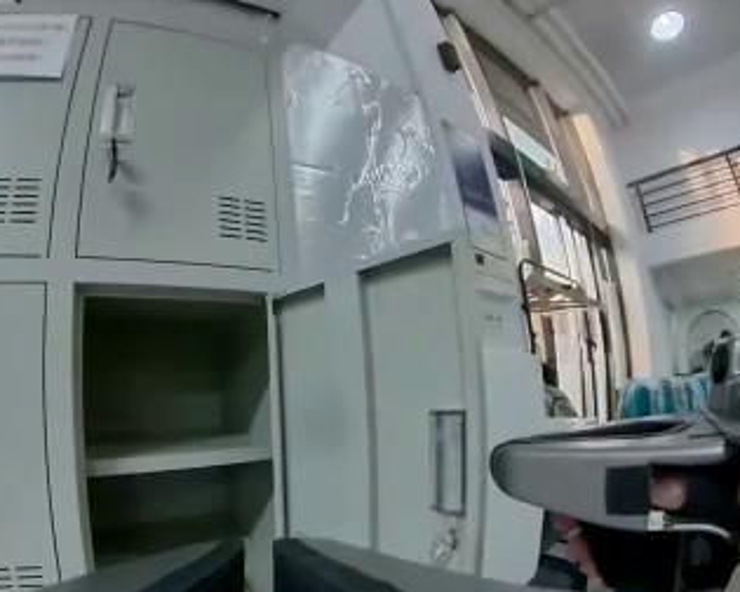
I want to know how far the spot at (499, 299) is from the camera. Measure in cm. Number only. 177.4
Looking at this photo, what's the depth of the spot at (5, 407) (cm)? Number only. 21.5
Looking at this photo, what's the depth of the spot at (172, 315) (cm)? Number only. 62.0
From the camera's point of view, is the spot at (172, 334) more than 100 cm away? nope
